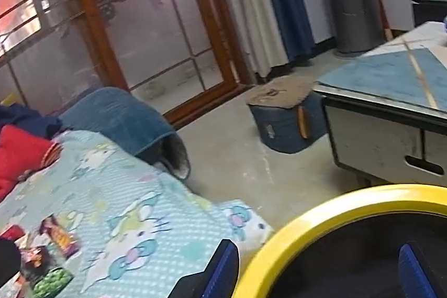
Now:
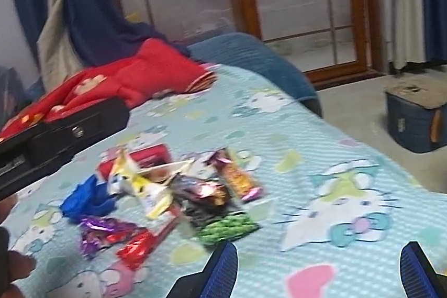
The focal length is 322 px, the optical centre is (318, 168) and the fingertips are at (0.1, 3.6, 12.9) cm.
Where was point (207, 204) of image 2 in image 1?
[33, 268]
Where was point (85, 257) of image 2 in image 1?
out of view
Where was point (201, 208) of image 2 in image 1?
[33, 273]
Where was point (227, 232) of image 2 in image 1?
[50, 287]
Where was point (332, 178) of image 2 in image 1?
[124, 217]
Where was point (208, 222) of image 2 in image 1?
[36, 283]
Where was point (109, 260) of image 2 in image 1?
out of view
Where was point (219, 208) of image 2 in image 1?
[41, 269]
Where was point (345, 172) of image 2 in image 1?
[135, 208]
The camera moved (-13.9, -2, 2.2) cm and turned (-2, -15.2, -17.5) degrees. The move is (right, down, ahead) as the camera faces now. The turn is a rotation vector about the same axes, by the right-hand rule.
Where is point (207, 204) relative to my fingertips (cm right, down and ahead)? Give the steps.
In image 1: (33, 268)
Lens distortion: too large to triangulate
Depth: about 25.9 cm
Right of the camera: about -9.4 cm
Down from the camera: about 3.1 cm
Offset = (right, down, depth) - fingertips = (-9.4, 3.1, 25.9) - (0.1, 3.6, 12.9) = (-9.5, -0.5, 13.0) cm
Between the fingers? no
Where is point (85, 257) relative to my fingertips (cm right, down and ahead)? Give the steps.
In image 1: out of view, so can't triangulate
Depth: about 24.8 cm
Right of the camera: about -23.1 cm
Down from the camera: about 8.9 cm
Offset = (right, down, depth) - fingertips = (-23.1, 8.9, 24.8) - (0.1, 3.6, 12.9) = (-23.2, 5.3, 11.9) cm
Between the fingers? no
